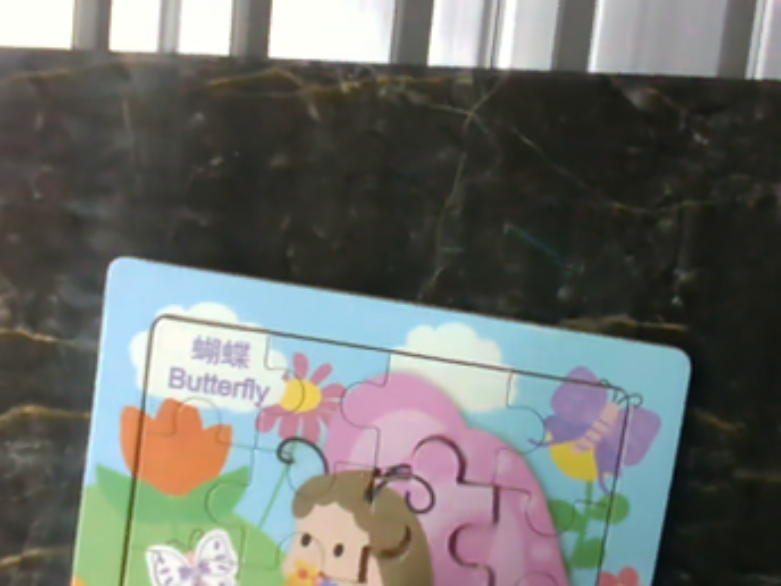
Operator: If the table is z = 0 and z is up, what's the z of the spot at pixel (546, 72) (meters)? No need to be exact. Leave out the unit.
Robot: 0.00
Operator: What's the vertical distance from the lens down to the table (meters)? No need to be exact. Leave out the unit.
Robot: 0.26
